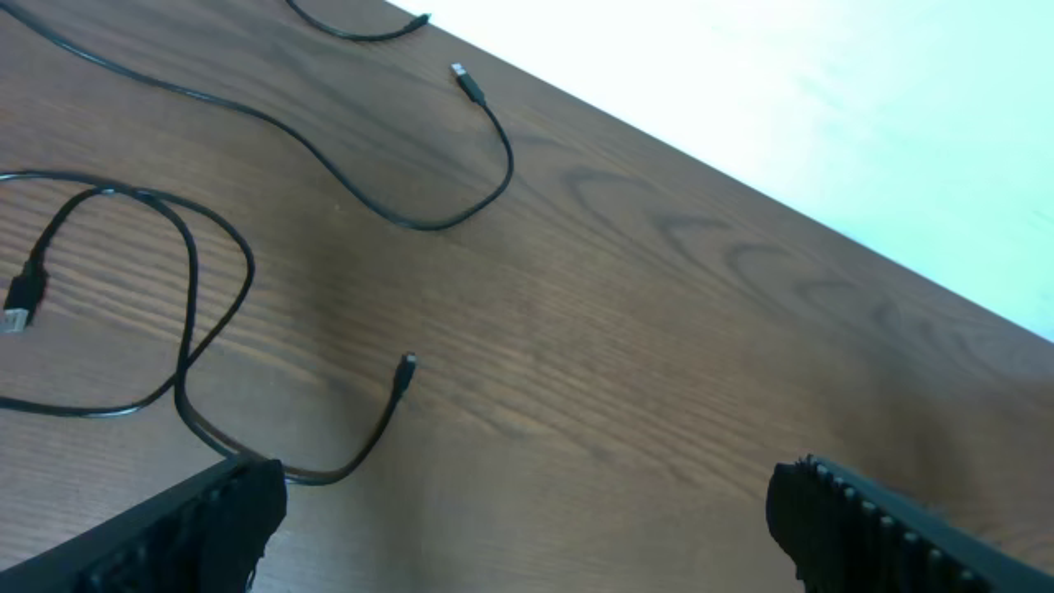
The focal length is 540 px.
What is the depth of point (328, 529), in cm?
35.8
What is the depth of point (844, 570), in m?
0.072
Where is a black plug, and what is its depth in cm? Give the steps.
Position in the image: (27, 287)
Edge pixels: (15, 332), (33, 263)
Size in pixels = √((33 − 15)² + (332 − 263)²) = 71 px
Real size ≈ 4.3 cm
Distance = focal length × real size / size in pixels = 540 × 4.3 / 71 = 32.7 cm
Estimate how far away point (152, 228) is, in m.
0.366
